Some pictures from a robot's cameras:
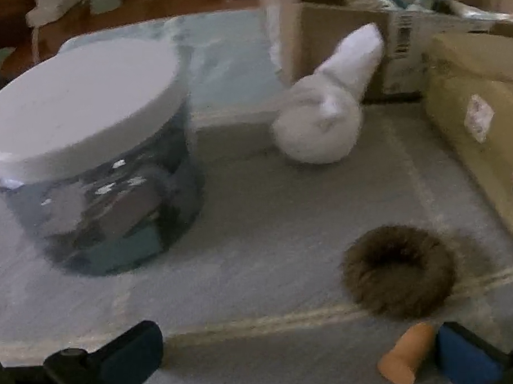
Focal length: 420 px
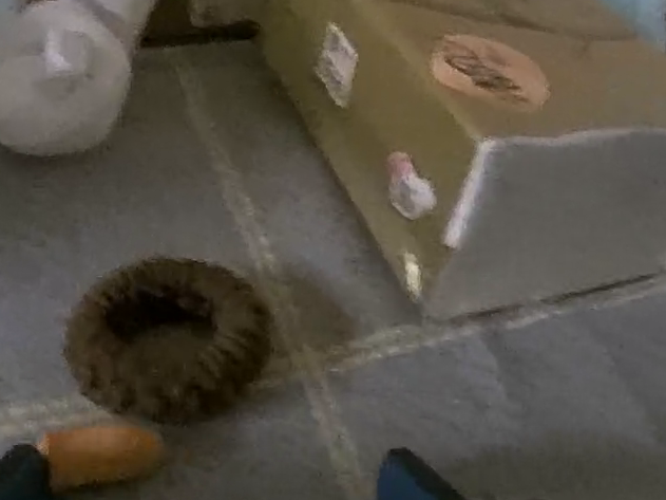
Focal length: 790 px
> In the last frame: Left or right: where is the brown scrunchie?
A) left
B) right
A)
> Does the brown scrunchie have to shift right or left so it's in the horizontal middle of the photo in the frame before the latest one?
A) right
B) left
B)
